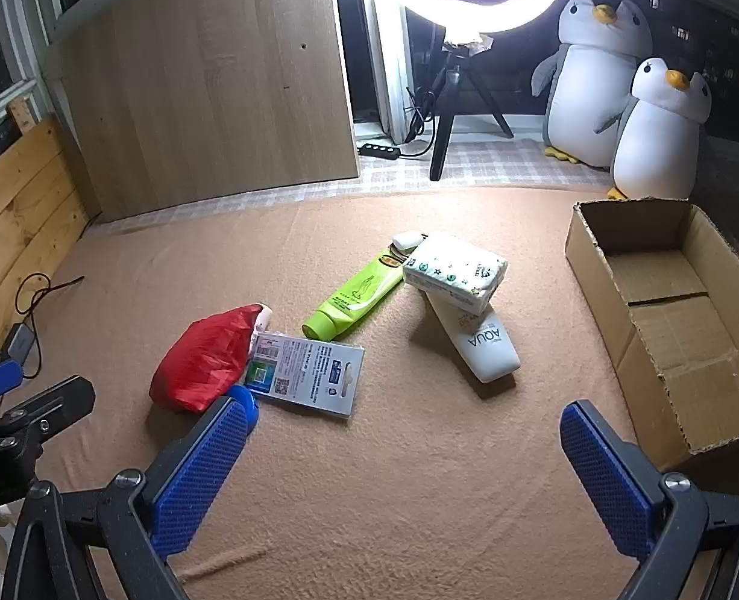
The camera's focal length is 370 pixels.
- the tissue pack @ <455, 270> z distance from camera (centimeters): 28.9
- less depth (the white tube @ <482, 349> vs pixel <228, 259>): white tube @ <482, 349>
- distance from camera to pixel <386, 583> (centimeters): 19.6
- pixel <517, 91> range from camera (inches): 21.1
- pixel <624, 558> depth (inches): 6.4
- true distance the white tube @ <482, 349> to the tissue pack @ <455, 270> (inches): 2.6
